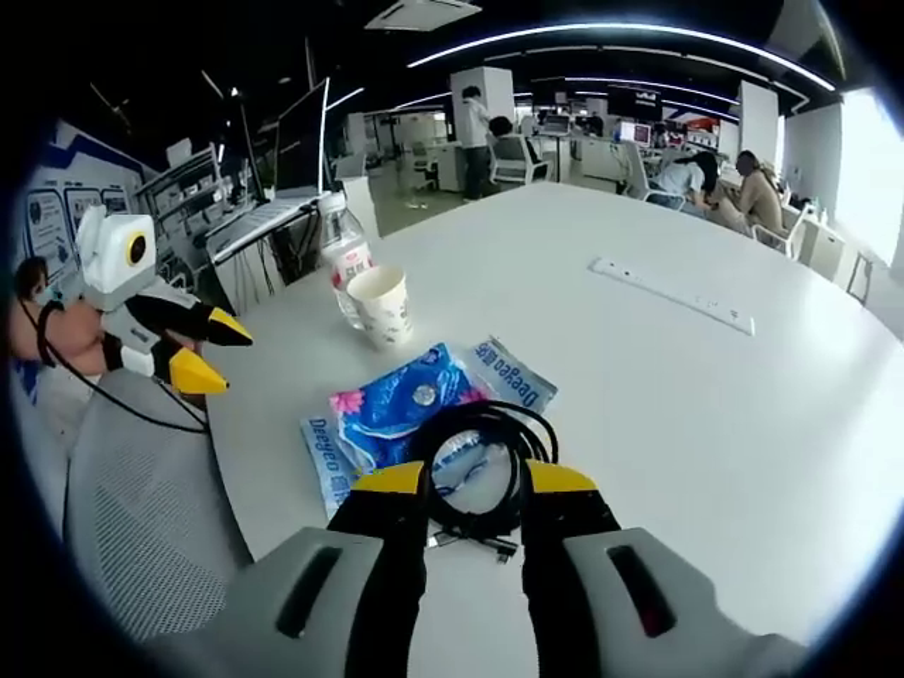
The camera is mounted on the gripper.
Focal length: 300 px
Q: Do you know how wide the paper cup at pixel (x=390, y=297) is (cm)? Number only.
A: 5.4
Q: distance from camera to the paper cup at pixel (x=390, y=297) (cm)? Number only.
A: 29.1
